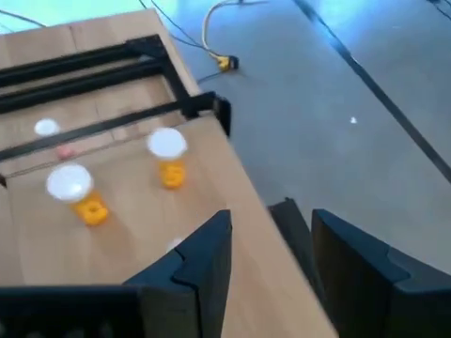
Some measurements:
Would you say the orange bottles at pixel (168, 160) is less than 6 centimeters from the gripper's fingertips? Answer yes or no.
no

